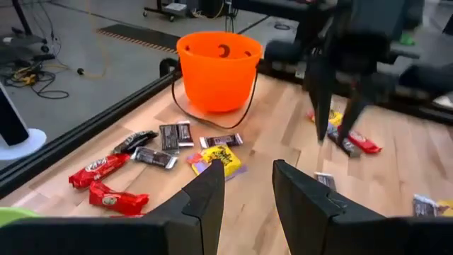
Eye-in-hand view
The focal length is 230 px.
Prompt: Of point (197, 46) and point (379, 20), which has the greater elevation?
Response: point (379, 20)

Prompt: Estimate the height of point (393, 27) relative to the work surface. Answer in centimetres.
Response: 26.0

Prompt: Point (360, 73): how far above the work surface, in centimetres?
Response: 20.7

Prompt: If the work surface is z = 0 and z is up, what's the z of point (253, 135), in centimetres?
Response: 0.0

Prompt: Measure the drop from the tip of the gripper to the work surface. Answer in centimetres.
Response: 21.9

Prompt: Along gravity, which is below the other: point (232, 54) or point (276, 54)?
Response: point (232, 54)

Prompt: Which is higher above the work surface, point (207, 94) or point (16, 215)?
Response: point (16, 215)

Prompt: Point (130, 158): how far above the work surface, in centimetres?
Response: 0.0

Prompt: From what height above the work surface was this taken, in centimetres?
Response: 30.2

